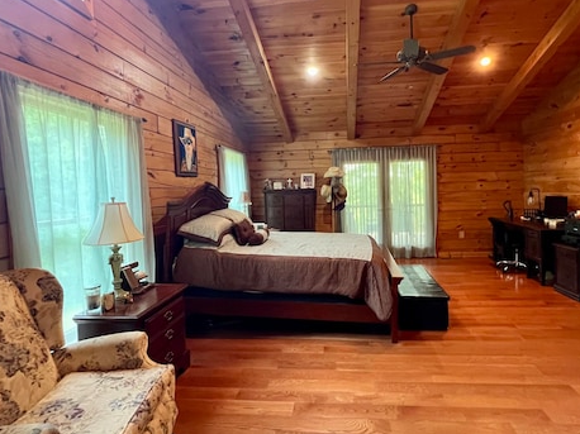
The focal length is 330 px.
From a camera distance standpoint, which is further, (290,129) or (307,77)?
(290,129)

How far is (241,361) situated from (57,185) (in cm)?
176

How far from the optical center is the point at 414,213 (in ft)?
19.2

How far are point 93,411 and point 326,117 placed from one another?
4.99 metres

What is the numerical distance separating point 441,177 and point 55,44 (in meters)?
5.59

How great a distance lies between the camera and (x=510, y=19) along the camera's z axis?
334 cm

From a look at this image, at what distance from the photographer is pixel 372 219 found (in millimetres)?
6010

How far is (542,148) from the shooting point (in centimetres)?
491

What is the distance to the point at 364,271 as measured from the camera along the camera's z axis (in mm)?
2806

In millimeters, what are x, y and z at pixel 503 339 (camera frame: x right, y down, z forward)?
(1827, 1038, 2712)

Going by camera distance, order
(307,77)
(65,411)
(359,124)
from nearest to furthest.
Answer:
(65,411), (307,77), (359,124)

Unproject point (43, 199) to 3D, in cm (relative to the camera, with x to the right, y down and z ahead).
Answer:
(-140, -11, 200)

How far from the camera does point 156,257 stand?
3160 mm

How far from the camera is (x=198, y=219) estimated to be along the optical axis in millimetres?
3380

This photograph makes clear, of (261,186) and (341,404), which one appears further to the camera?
(261,186)

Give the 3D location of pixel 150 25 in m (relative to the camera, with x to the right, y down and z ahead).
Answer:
(-1.33, -1.85, 3.15)

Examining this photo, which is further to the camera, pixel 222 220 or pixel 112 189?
pixel 222 220

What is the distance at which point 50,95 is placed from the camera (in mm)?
2019

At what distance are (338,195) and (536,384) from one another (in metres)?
4.02

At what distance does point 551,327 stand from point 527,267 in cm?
177

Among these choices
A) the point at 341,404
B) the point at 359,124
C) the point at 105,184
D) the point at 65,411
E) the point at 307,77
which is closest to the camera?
the point at 65,411

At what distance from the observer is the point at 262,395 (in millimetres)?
2214

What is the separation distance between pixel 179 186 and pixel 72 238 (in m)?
1.56
